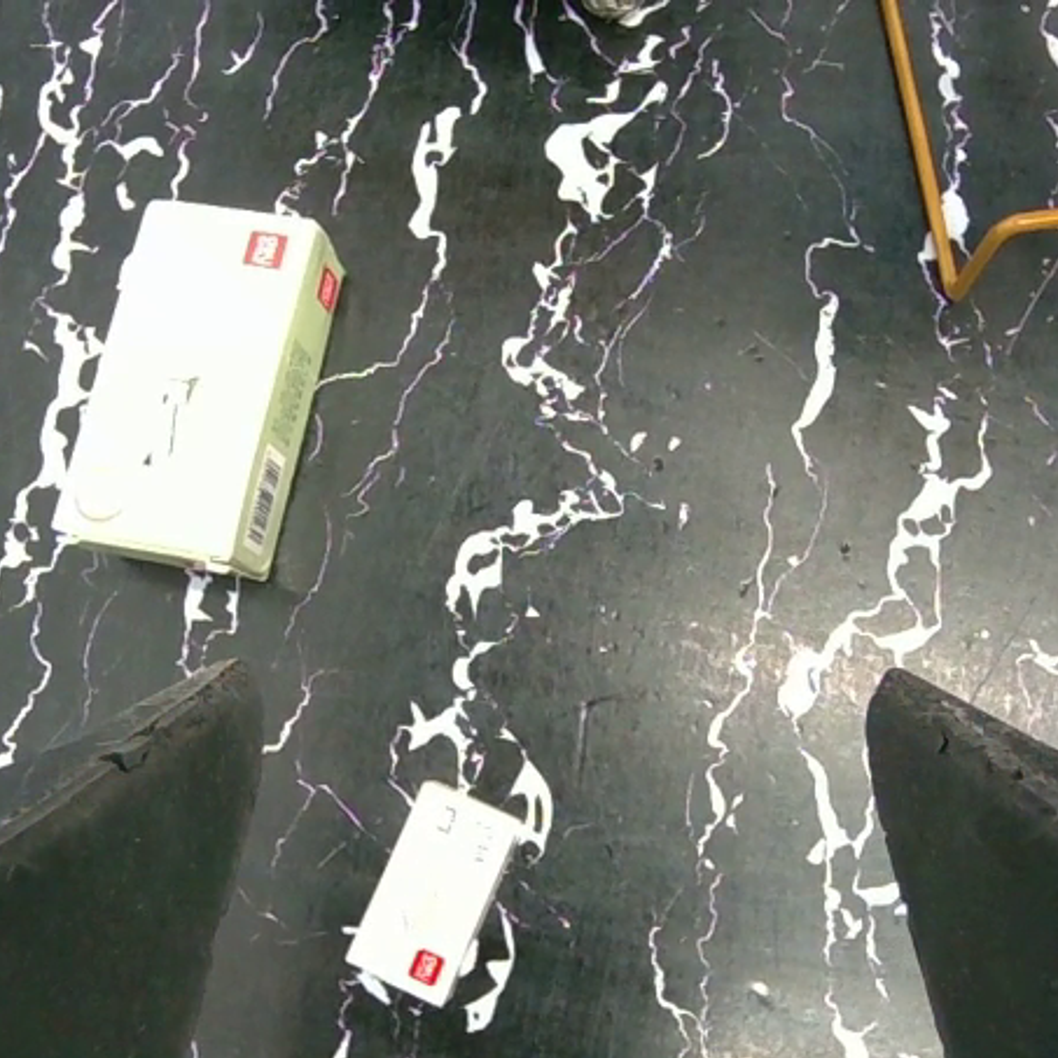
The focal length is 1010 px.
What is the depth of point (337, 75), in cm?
36.4
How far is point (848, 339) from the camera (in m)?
0.329
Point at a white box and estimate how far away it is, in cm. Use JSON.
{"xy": [192, 426], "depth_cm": 29.8}
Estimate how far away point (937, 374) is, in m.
0.324
